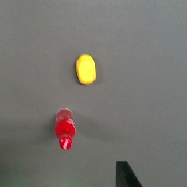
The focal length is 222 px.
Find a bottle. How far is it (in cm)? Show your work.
Location: (65, 126)
Edge pixels: (54, 129), (76, 129)
Span in pixels = 76 - 54 = 22 px
Real span: about 5.1 cm
Depth = focal length * real span / span in pixels = 222 * 5.1 / 22 = 51.5 cm
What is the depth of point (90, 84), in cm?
64.1
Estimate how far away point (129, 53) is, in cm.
62.6
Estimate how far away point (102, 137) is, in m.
0.675
